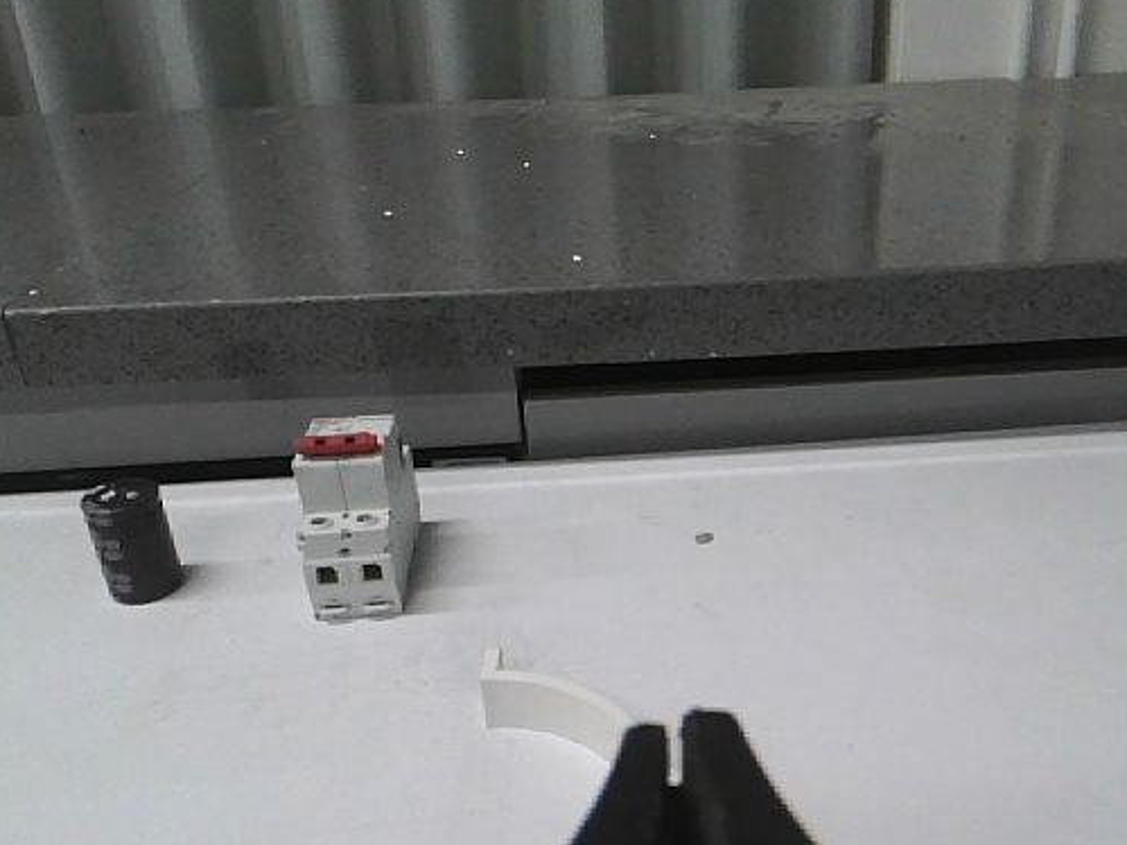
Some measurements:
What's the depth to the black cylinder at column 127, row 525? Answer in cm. 44 centimeters
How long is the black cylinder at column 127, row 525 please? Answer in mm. 51 millimeters
